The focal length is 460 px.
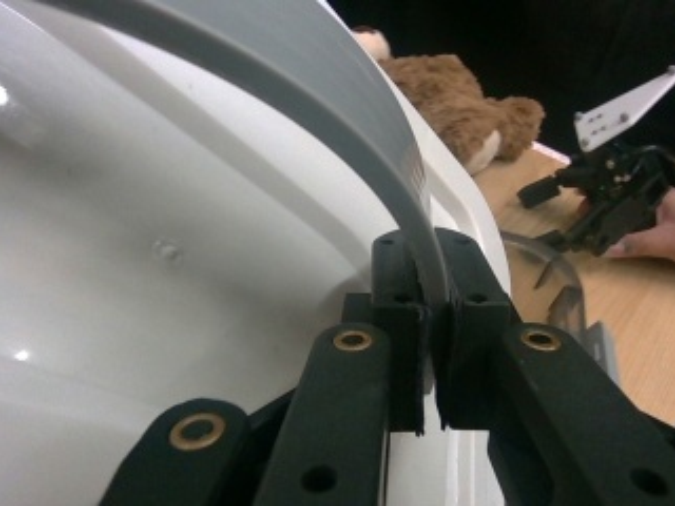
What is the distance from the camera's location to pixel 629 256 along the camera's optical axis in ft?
1.27

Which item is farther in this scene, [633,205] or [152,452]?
[633,205]

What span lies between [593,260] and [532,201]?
0.292ft

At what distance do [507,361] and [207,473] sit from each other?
0.04 m

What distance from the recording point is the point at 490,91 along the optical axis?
1.19 m

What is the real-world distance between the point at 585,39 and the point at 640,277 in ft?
2.65

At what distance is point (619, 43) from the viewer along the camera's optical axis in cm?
94.2

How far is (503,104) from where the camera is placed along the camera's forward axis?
50.7 centimetres

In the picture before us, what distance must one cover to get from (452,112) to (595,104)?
85.1cm

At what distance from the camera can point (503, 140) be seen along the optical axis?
19.65 inches

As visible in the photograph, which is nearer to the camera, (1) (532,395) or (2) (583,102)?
(1) (532,395)

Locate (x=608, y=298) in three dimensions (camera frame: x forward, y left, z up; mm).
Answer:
(389, -243, -41)

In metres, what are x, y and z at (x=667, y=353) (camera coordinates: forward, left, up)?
(0.350, -0.270, -0.082)

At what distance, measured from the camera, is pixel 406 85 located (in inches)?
18.15

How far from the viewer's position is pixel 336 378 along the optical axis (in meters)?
0.07

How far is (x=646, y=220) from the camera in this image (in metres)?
0.38

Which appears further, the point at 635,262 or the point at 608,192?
the point at 635,262
